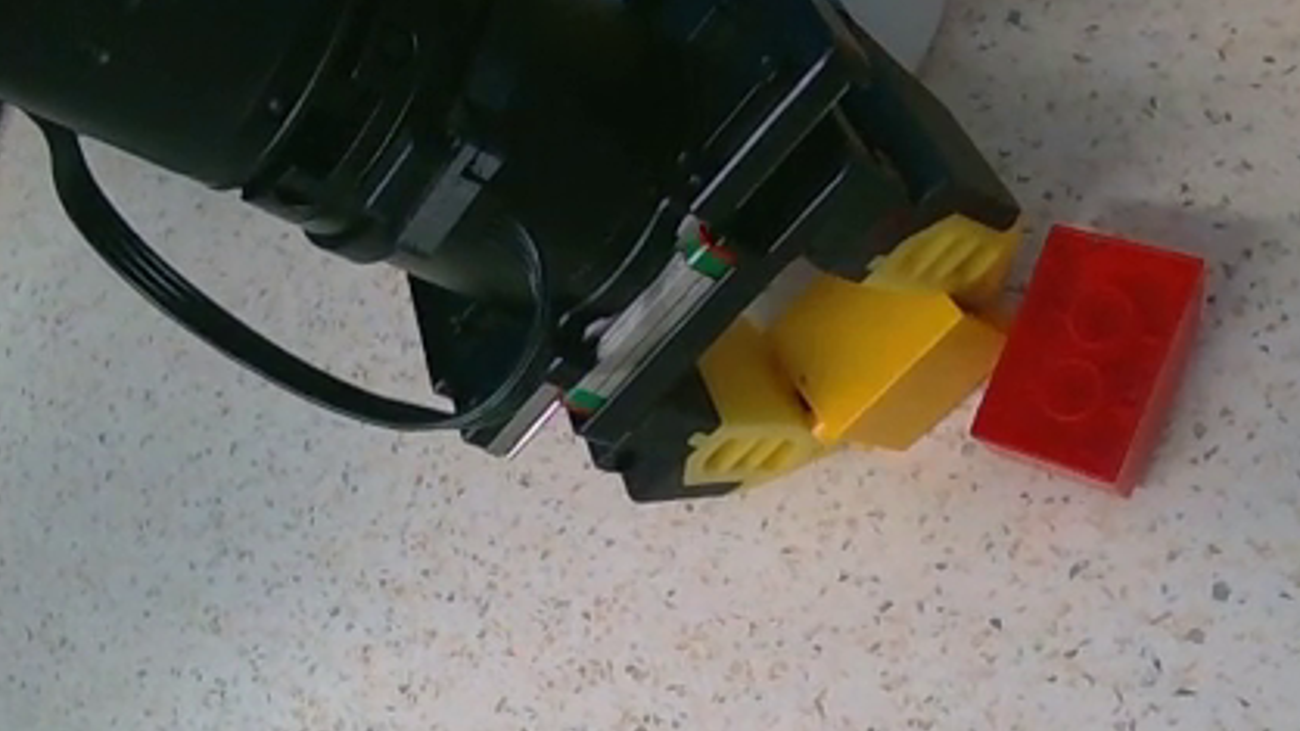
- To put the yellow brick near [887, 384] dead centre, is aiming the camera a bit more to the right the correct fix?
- yes
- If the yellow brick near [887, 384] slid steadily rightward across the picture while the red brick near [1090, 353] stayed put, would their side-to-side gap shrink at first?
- yes
